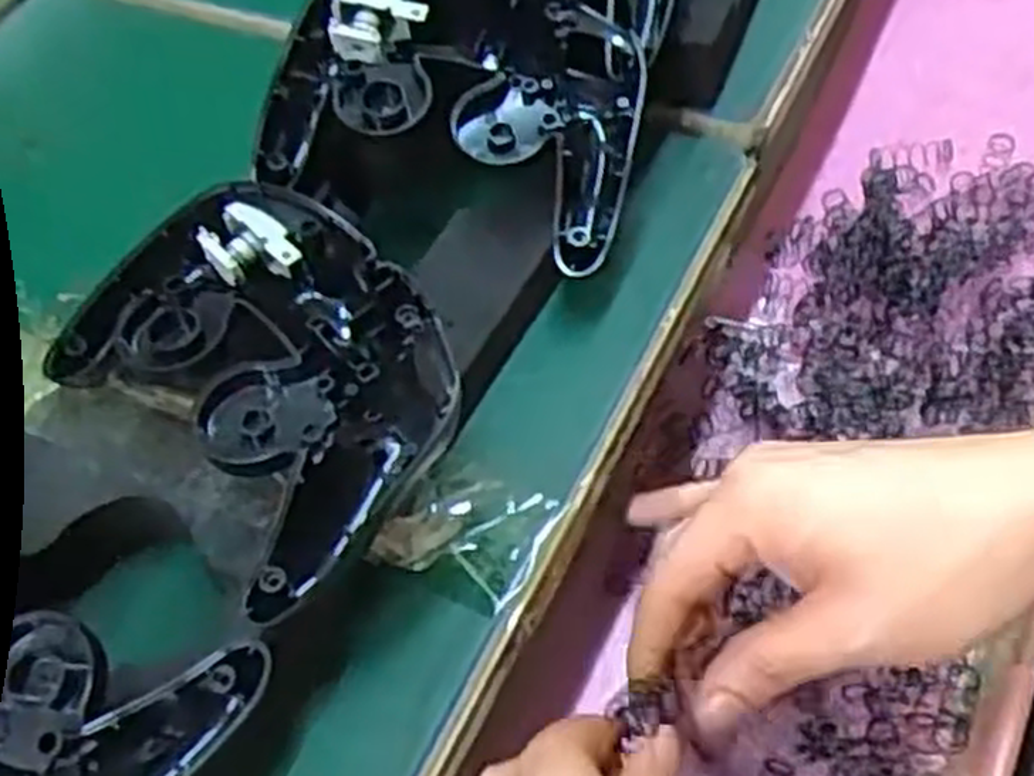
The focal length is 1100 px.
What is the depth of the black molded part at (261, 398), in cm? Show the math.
Edge pixels: (153, 229), (388, 508)
Physical size: about 11.5 cm
Size in the image = sqrt((388 - 153)^2 + (508 - 229)^2) = 365 px
Depth = focal length * physical size / size in the image = 1100 * 11.5 / 365 = 34.7 cm
